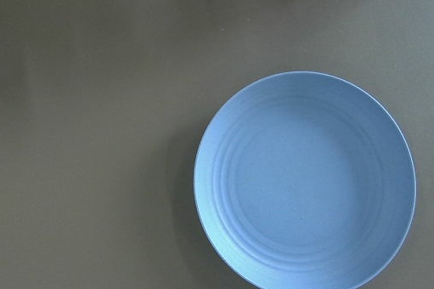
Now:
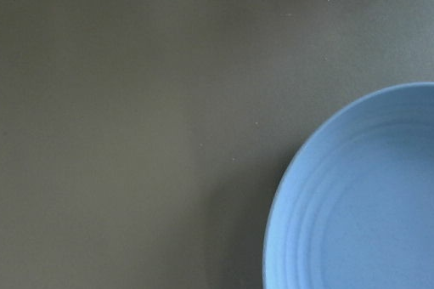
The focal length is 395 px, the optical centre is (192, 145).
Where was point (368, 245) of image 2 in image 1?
[266, 172]
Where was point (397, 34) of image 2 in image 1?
[294, 41]
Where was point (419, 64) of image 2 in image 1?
[308, 60]
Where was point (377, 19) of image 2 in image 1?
[281, 31]
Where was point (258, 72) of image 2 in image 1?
[202, 66]
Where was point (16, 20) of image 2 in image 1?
[54, 35]
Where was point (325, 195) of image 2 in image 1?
[239, 141]
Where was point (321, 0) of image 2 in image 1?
[244, 19]
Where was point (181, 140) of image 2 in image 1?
[153, 108]
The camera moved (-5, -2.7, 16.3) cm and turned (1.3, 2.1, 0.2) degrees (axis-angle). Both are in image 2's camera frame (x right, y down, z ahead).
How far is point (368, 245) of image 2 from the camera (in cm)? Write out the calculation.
In image 1: (266, 172)
Lens distortion: small
Corrected for the turn = (266, 172) rotated by (-1.3, -2.1, -0.2) degrees = (251, 181)
Shift in x = 251 - 368 = -117 px
Pixels from centre = 251 - 192 = 59 px
Depth = (focal length * move right - pixels from centre * move ahead) / shift = (395 * (-5) - 59 * 16.3) / (-117) = (-1975 - 961.7) / (-117) = -2936.7 / (-117) = 25.1 cm
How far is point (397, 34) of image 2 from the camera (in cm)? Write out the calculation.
In image 1: (294, 41)
Lens distortion: small
Corrected for the turn = (294, 41) rotated by (-1.3, -2.1, -0.2) degrees = (278, 51)
Shift in x = 278 - 397 = -119 px
Pixels from centre = 278 - 192 = 86 px
Depth = (focal length * move right - pixels from centre * move ahead) / shift = (395 * (-5) - 86 * 16.3) / (-119) = (-1975 - 1401.8) / (-119) = -3376.8 / (-119) = 28.4 cm
